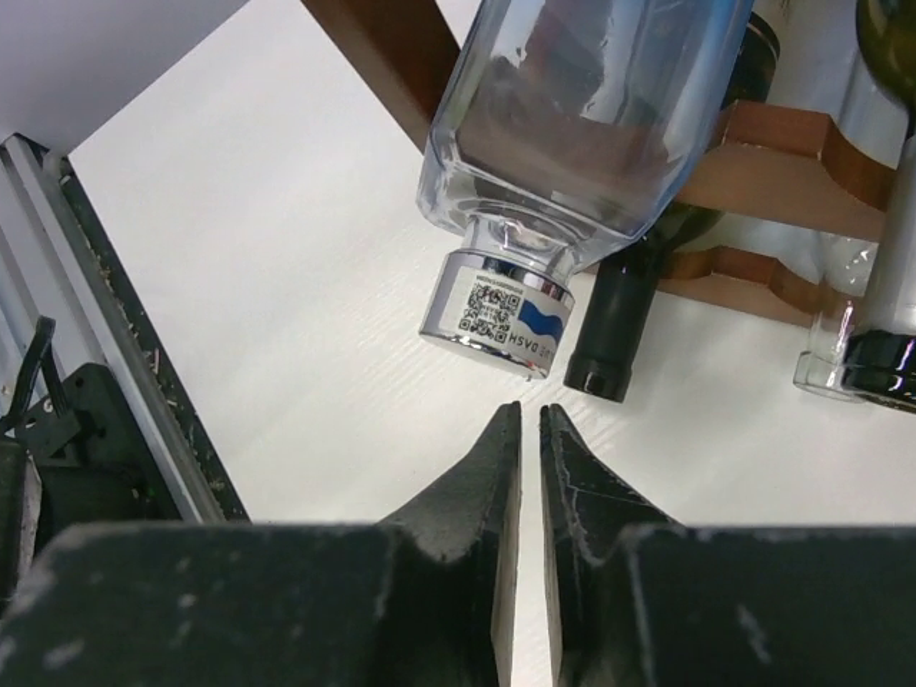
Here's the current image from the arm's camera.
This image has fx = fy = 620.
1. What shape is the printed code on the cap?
The printed code is square.
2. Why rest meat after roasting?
Resting helps the meat keep its juices when it is cut.
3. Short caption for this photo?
Gripper near bottles in a wooden rack
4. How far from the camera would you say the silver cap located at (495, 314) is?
0.137m.
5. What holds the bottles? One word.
rack
